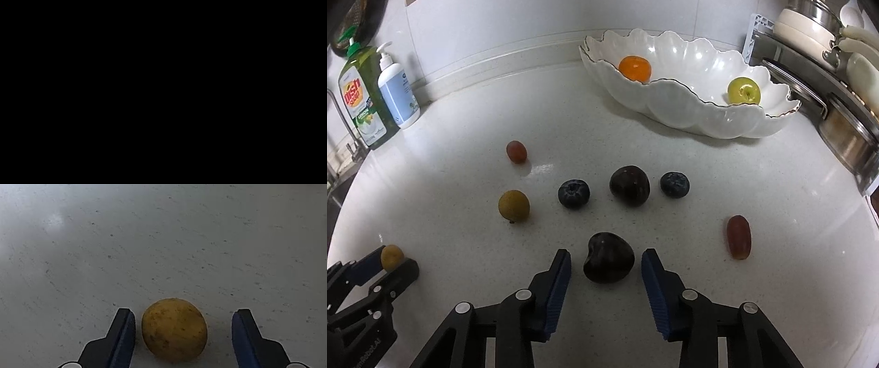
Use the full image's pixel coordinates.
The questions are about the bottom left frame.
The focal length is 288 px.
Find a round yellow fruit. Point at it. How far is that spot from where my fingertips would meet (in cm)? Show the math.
Where the fingertips would meet: at (182, 317), depth ≈ 13.1 cm
Round yellow fruit: at (174, 330), depth ≈ 10.3 cm
Forward = object depth - fingertip depth = 10.3 - 13.1 = -2.8 cm
Right of the fingertips ≈ -0.3 cm
Down from the fingertips ≈ -0.2 cm
Straight-line distance = sqrt(forward^2 + right^2 + down^2) = sqrt((-2.8)^2 + (-0.3)^2 + (-0.2)^2) = 2.8 cm
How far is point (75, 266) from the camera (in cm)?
14.6
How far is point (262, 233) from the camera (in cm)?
16.2
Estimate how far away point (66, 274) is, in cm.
14.3
